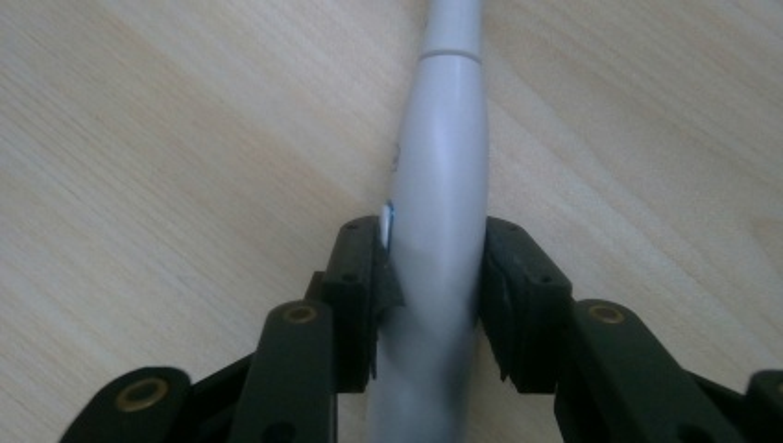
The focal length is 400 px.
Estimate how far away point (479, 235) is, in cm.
8.7
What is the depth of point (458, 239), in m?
0.084
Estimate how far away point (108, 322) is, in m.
0.119
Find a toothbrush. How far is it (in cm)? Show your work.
Position in the image: (433, 216)
Endpoints: (381, 218), (484, 225)
Span in the image = √((484 − 381)² + (225 − 218)²) = 103 px
Physical span ≈ 2.2 cm
Distance from the camera = focal length × physical span ÷ span in the image = 400 × 2.2 ÷ 103 = 8.5 cm
